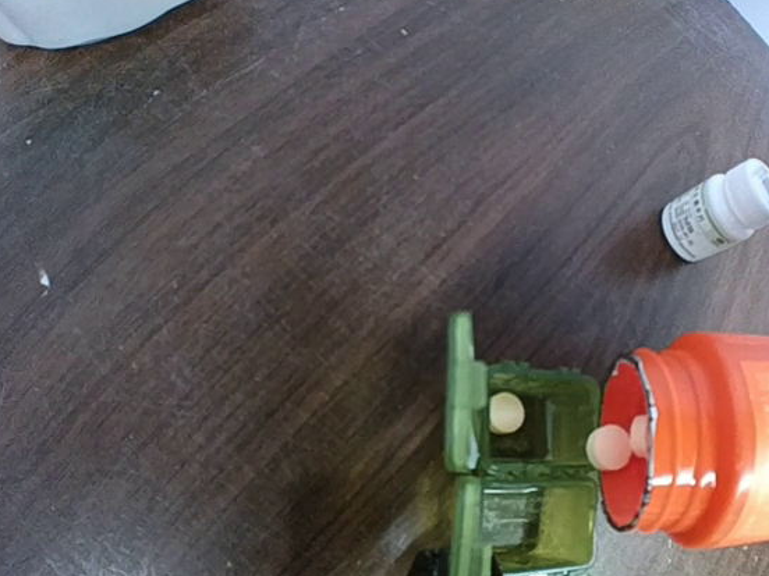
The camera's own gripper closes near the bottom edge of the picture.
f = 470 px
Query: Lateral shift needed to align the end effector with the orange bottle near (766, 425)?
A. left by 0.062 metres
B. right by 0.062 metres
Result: B.
